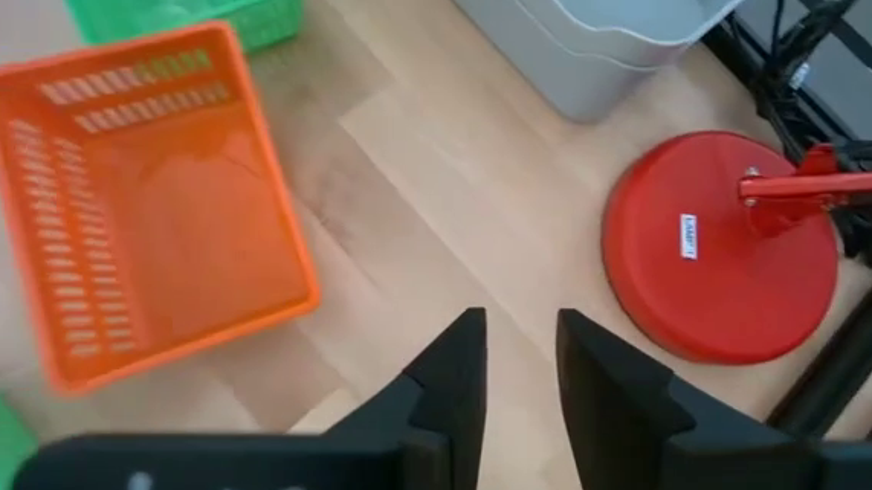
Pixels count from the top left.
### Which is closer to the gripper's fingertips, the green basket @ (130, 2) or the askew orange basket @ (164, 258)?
the askew orange basket

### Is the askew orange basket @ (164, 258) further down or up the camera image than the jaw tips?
up

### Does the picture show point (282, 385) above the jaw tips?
no

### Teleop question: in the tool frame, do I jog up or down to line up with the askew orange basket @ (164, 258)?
down

